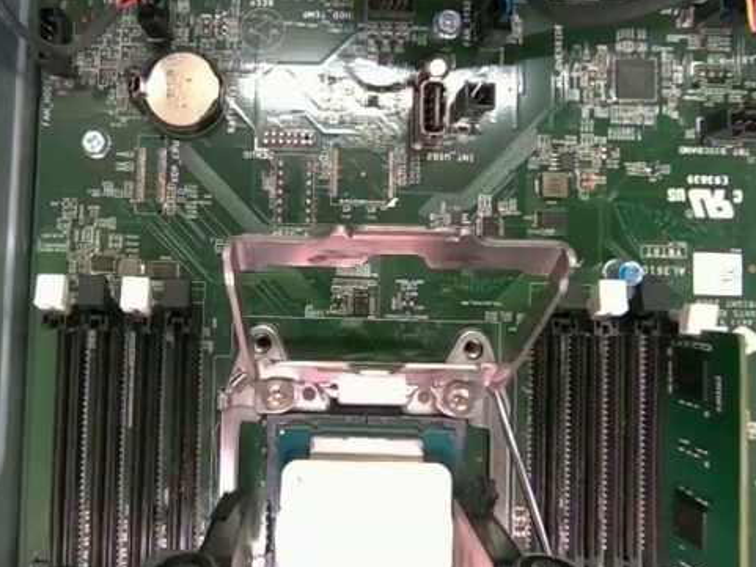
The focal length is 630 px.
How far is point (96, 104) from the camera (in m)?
0.17
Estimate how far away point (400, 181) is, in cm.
16.9
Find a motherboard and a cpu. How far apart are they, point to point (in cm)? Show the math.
Motherboard: pixel (333, 171), depth ≈ 16.9 cm
Cpu: pixel (365, 533), depth ≈ 14.4 cm
Offset in the image plane ≈ 8.8 cm
Depth offset = 16.9 - 14.4 = 2.5 cm
Straight-line distance = √(offset in the image plane² + depth offset²) = √(8.8² + 2.5²) = 9.1 cm
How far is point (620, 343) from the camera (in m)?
0.16
